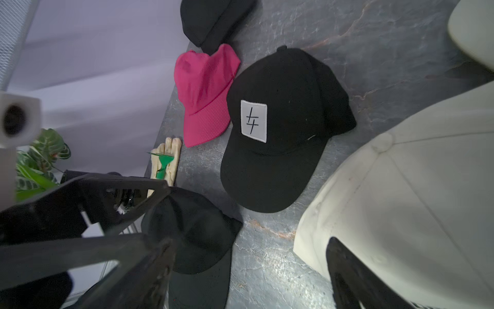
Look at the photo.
the pink cap at (204, 74) lateral offset ... 8.8 centimetres to the left
the black fabric baseball cap at (287, 98) offset above or below gripper aim (wrist camera) ... 4.7 centimetres up
gripper advance to level with the black fabric baseball cap at (287, 98) ... 15.3 centimetres
TCP lateral offset to the black fabric baseball cap at (287, 98) ... 4.6 centimetres to the right
